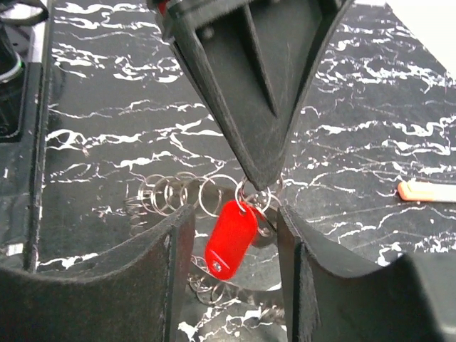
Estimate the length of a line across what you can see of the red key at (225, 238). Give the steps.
True size ≈ 1.8 cm
Endpoints: (212, 232), (247, 248)
Apparent size = √((247 - 212)² + (248 - 232)²) = 38 px
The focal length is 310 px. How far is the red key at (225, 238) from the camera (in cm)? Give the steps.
Distance = focal length · true size / apparent size = 310 · 1.8 / 38 = 14.7 cm
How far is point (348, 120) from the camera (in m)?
0.45
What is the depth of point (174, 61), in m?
0.43
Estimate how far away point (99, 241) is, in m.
0.27
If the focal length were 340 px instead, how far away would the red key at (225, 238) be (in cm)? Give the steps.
Distance = focal length · true size / apparent size = 340 · 1.8 / 38 = 16.1 cm
